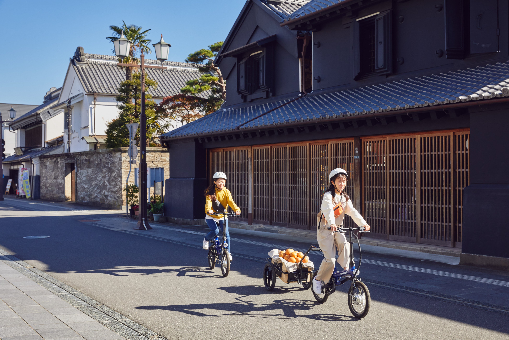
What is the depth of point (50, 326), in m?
5.516
